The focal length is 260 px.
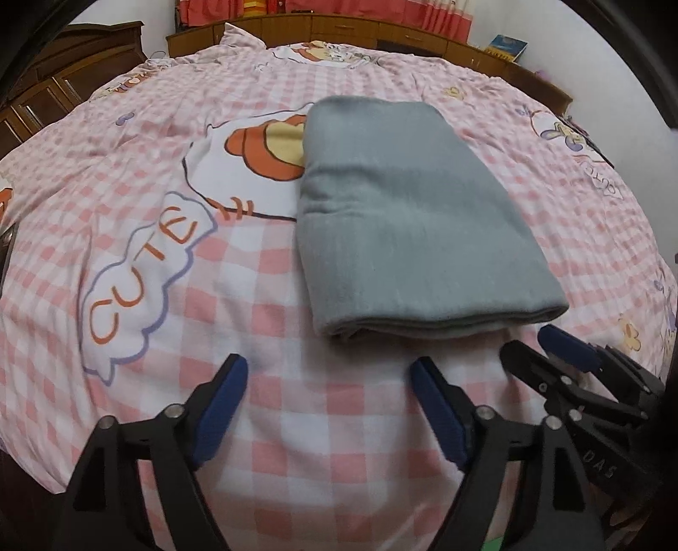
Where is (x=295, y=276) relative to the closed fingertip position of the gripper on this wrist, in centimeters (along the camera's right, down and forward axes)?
(-1.7, -4.2, 0.4)

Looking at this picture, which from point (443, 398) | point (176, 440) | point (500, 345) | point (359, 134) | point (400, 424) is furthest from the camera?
point (359, 134)

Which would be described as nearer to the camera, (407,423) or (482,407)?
(482,407)

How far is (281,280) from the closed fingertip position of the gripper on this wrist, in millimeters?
46

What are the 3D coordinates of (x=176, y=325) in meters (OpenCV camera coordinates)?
(-0.075, 0.018, 0.113)

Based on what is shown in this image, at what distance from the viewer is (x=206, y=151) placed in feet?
0.720

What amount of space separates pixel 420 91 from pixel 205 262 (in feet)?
1.682

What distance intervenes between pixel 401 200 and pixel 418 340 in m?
0.075

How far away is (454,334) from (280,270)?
9.2cm

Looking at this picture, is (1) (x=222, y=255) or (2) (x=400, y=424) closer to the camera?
(2) (x=400, y=424)

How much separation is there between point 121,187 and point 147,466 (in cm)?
24.9

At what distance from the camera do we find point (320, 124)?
152 millimetres

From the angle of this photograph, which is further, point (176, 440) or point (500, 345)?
point (500, 345)

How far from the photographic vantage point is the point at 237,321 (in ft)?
0.390

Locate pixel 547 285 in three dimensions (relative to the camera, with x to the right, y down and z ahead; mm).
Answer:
(124, -3, 108)

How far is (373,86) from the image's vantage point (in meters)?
0.356

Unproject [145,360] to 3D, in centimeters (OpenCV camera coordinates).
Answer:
(-9.1, 3.6, 10.3)

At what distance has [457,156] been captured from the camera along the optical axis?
0.162 metres

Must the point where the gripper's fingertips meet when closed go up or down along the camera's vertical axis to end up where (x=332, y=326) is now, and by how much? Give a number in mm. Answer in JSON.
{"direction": "up", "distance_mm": 21}

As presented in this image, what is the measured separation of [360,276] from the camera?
0.097 meters

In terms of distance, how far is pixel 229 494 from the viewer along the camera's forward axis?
8.5cm

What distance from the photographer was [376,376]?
114mm

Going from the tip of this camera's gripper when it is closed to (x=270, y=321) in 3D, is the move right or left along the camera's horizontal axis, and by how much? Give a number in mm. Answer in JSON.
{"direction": "left", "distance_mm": 27}

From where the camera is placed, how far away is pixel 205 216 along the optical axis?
0.153m

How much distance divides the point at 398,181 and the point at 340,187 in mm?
38

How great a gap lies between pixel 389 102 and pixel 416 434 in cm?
24.0

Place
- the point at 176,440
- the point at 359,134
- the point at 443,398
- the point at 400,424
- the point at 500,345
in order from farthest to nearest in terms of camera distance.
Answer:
the point at 359,134 → the point at 500,345 → the point at 400,424 → the point at 443,398 → the point at 176,440
